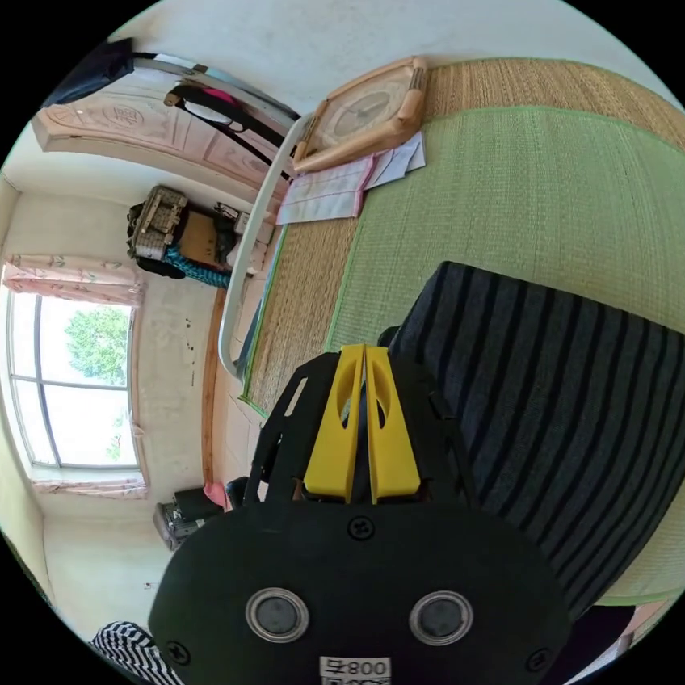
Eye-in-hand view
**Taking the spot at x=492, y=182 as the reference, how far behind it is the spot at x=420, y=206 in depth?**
11.2 cm, approximately.

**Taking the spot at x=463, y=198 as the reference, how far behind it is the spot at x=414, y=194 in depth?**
7.9 cm, approximately.

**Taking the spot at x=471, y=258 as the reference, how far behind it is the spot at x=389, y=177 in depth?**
14.0 cm, approximately.

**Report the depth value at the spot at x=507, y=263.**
That's 31.2 cm.

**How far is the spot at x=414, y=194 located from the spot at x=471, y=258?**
Roughly 22.5 cm in a straight line.

